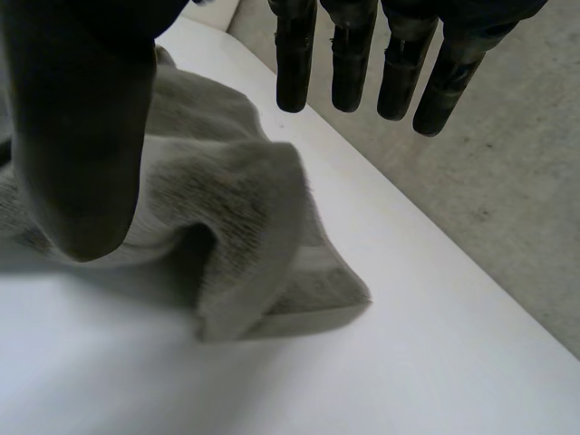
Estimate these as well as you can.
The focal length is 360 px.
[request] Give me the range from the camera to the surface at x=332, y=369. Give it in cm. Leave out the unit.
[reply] 29.9
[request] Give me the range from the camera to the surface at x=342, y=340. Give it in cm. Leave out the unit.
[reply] 32.9
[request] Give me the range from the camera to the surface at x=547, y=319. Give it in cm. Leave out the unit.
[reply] 59.8
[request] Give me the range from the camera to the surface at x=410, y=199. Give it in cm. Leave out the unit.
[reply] 71.8
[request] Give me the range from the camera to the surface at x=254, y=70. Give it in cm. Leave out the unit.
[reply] 82.9
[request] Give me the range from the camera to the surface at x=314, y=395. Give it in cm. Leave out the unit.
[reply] 27.2
